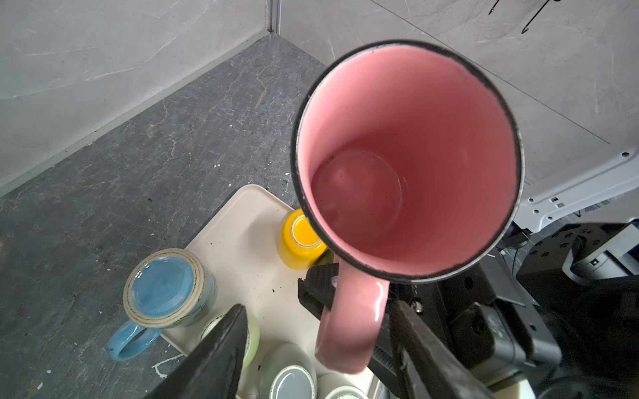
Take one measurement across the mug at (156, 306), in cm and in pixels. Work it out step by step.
Physical size ≈ 7.7 cm
Edges: (134, 268), (168, 327)
Apparent size = √((168 - 134)² + (327 - 268)²) = 68 px
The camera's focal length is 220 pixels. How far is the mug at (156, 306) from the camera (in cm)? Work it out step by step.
Depth = focal length · physical size / apparent size = 220 · 7.7 / 68 = 24.9 cm
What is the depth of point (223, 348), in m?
0.07
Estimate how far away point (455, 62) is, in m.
0.09
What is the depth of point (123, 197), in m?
0.41
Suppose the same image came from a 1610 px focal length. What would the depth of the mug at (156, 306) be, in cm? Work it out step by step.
Depth = focal length · physical size / apparent size = 1610 · 7.7 / 68 = 182.3 cm
